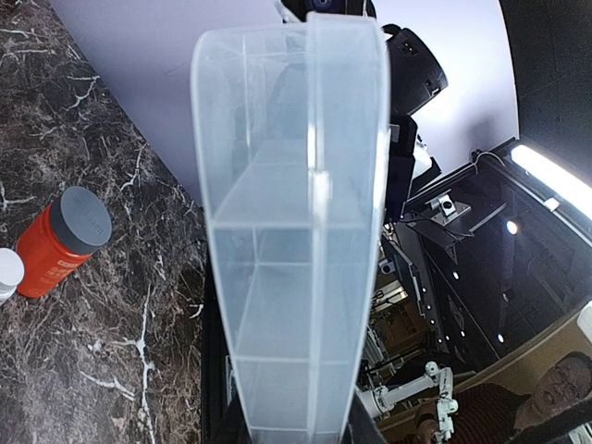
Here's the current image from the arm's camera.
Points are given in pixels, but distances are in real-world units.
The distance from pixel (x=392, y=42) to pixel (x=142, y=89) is 59.1cm.
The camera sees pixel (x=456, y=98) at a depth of 71.4cm.
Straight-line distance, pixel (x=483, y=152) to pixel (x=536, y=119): 256.5cm.
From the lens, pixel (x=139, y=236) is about 43.4cm away.
